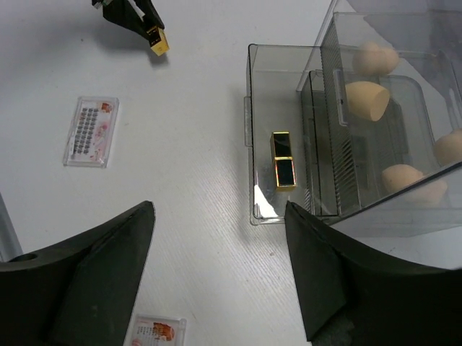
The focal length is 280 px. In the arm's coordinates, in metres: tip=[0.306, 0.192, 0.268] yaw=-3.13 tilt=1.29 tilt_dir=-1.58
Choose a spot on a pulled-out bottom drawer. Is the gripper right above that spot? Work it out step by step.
Pulled-out bottom drawer: at (250, 130)
Where the gripper would land: (216, 261)
Gap right in the image ≈ 0.040 m
Gap up in the image ≈ 0.160 m
Image right, in the arm's axes = (cos(yaw), sin(yaw)) = (cos(-3.13), sin(-3.13)) = (-1.000, -0.012)
Image up, in the arm's axes = (-sin(yaw), cos(yaw)) = (0.012, -1.000)
Move = gap right × image right + gap up × image up = 0.040 × (-1.000, -0.012) + 0.160 × (0.012, -1.000) = (-0.038, -0.160) m
Target = tip + move = (0.306, 0.192) + (-0.038, -0.160) = (0.268, 0.032) m
Distance to move = √((-0.038)² + (-0.160)²) = 0.164 m
Lined up (within 0.02 m)? 0.164 ≥ 0.02, so no
